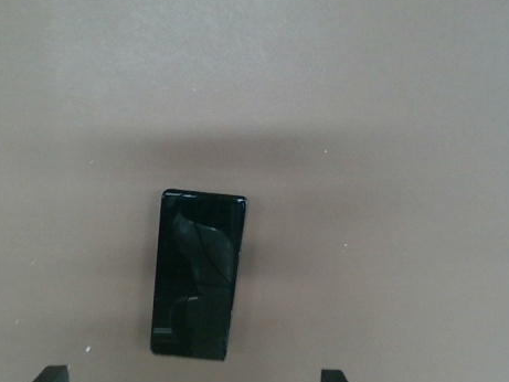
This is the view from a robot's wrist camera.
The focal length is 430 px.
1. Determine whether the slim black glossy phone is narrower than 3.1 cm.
No
